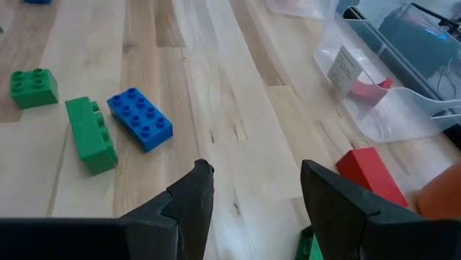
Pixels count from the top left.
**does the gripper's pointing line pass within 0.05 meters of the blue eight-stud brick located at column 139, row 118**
no

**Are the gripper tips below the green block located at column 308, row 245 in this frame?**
no

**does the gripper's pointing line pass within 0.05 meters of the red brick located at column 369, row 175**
no

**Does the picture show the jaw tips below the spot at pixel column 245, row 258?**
no

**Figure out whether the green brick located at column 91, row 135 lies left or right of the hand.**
left

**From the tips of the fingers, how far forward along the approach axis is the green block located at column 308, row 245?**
about 44 millimeters

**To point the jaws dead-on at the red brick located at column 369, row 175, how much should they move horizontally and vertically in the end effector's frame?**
right: 115 millimeters, down: 57 millimeters

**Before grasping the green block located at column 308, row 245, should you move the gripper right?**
yes

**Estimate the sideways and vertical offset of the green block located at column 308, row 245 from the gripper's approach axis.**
right: 48 millimeters, down: 91 millimeters

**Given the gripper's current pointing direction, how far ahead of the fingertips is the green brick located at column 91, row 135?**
about 83 millimeters

